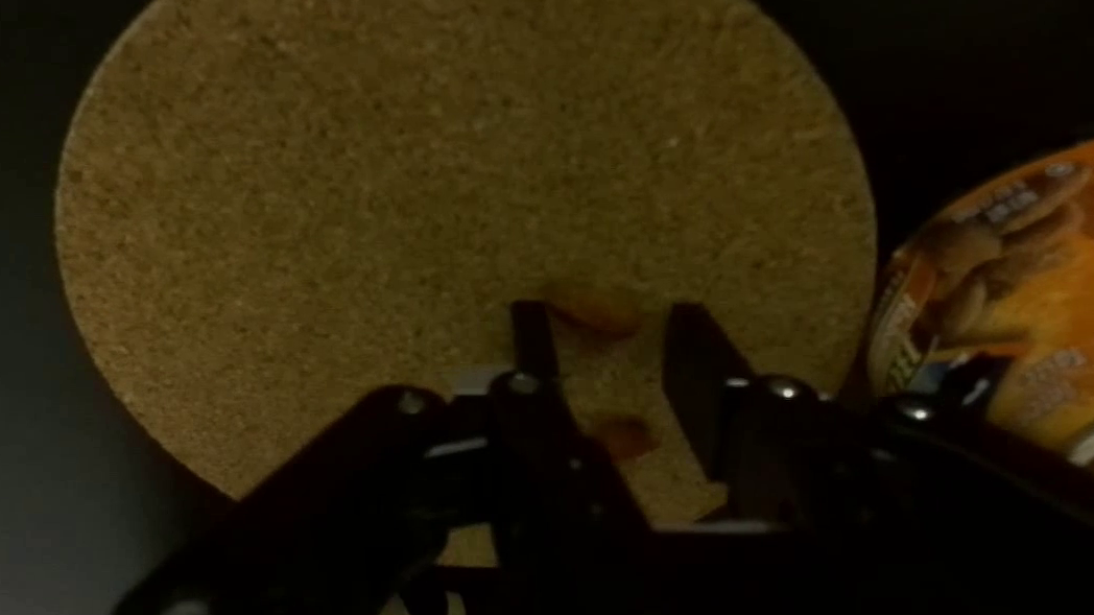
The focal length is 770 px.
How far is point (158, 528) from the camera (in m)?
0.240
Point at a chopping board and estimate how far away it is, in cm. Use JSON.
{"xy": [377, 157], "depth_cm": 14.9}
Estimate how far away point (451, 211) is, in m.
0.155
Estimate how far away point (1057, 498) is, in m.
0.100
